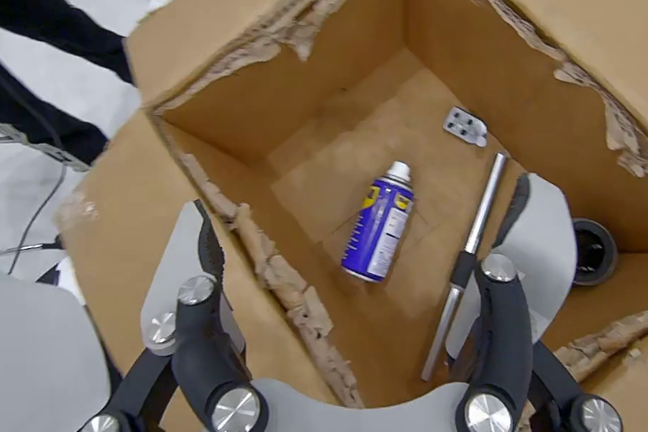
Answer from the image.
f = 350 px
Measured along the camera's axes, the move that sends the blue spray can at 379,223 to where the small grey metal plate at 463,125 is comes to 9cm right, 9cm up and 3cm forward.
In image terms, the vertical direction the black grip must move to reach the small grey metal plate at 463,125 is up.
